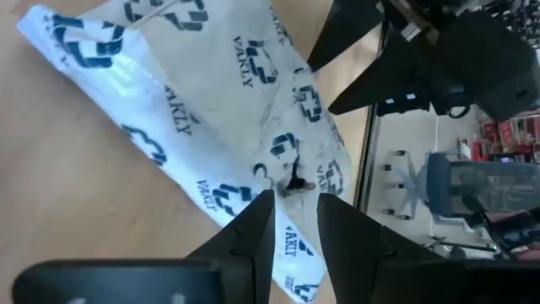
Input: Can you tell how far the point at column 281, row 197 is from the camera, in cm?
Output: 14.2 centimetres
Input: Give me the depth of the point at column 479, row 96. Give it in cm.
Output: 13.9 centimetres
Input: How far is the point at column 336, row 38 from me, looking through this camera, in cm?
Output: 22.8 centimetres
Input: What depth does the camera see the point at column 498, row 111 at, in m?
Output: 0.143 metres
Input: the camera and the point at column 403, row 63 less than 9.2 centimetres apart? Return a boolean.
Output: false
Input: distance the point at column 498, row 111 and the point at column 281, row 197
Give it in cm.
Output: 12.3 centimetres
